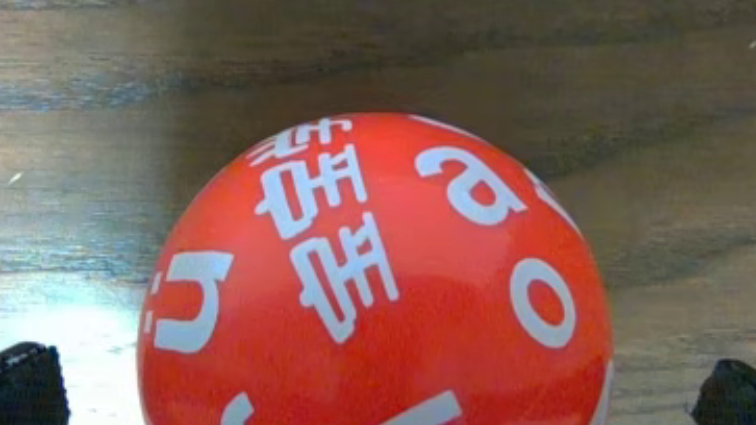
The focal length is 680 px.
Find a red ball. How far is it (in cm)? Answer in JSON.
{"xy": [373, 351], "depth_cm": 6.8}
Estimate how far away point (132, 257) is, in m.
0.126
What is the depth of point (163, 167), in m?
0.125
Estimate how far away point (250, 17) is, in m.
0.123
